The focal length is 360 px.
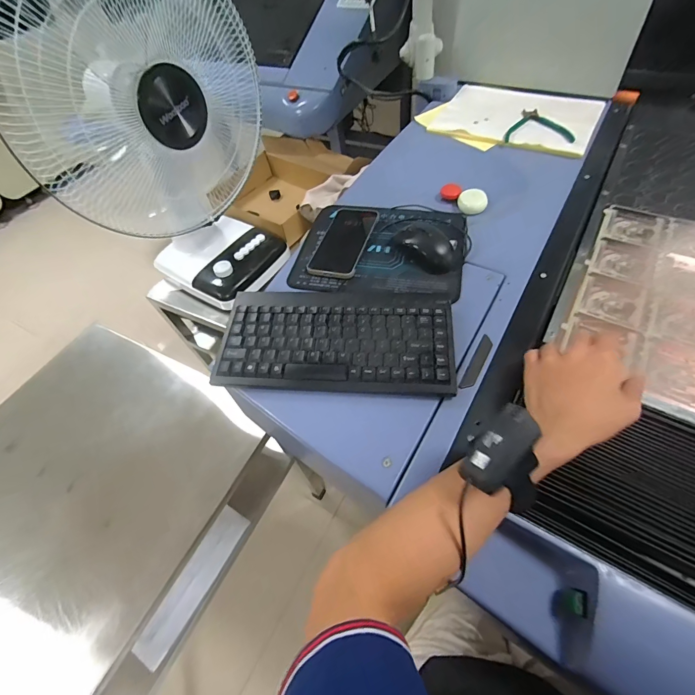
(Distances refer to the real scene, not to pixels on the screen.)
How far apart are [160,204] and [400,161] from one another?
1.845 feet

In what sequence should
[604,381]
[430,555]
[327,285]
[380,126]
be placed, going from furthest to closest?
[380,126], [327,285], [604,381], [430,555]

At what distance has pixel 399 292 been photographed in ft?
1.70

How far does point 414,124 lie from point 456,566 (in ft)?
2.72

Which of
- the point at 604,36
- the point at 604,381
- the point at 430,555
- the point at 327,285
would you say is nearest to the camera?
the point at 430,555

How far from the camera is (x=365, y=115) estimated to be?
7.263ft

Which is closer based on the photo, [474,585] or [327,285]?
[474,585]

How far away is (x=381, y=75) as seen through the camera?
4.700 feet

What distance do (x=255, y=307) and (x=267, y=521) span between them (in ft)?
2.72

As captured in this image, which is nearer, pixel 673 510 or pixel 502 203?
pixel 673 510

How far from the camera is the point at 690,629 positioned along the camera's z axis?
0.29m

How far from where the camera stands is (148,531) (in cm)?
62.2

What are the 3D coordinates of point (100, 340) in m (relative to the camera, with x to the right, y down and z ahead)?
(-0.609, -0.018, 0.878)

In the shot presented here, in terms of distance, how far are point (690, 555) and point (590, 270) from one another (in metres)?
0.35

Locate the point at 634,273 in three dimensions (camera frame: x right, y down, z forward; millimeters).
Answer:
(398, -103, 495)

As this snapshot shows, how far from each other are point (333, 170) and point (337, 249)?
0.88 m

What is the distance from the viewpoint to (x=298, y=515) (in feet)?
3.58

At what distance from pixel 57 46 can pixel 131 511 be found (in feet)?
2.54

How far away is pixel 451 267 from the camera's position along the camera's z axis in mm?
523

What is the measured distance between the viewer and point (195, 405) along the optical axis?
820 millimetres

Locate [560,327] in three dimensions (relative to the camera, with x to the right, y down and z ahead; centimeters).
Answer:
(27.2, -2.6, 45.6)

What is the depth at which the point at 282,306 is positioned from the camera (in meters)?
0.49

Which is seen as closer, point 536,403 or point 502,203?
point 536,403
